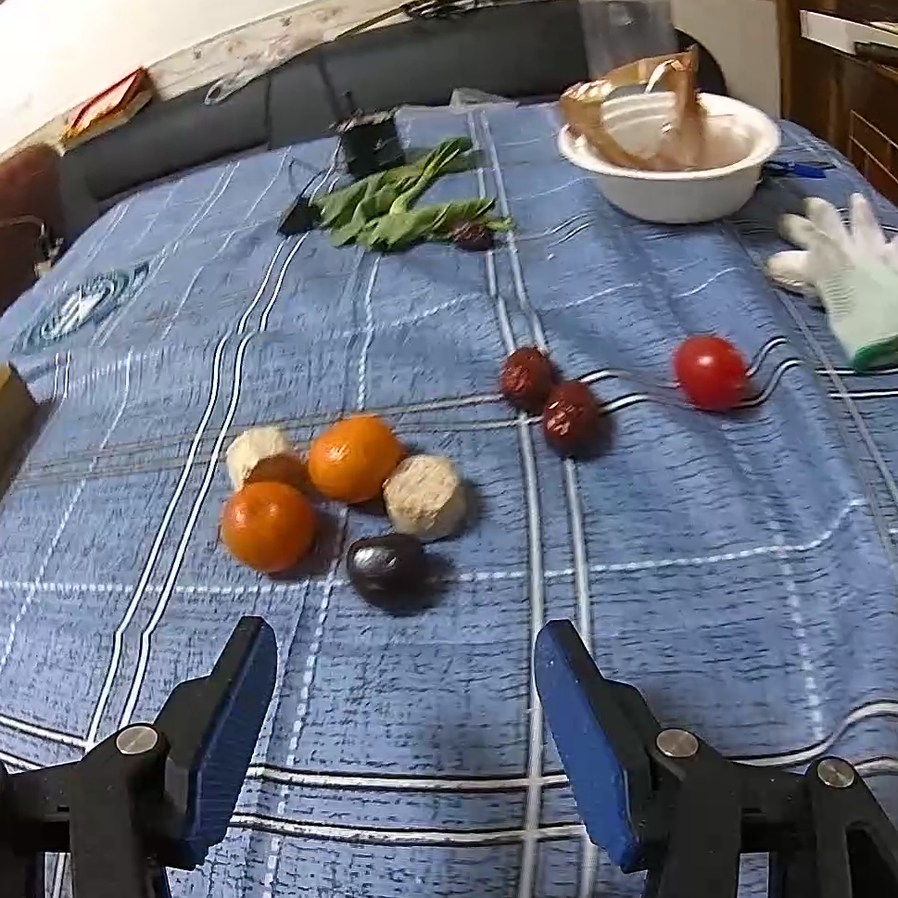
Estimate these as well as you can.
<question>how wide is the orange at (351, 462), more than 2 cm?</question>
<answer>yes</answer>
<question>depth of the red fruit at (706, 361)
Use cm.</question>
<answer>Looks like 19.3 cm.</answer>
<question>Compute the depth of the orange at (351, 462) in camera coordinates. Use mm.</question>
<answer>Depth: 199 mm.</answer>
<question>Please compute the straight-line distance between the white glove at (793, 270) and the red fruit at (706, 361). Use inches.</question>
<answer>Somewhere around 4.3 in.</answer>
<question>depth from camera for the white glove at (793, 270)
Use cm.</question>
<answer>I'd say 22.6 cm.</answer>
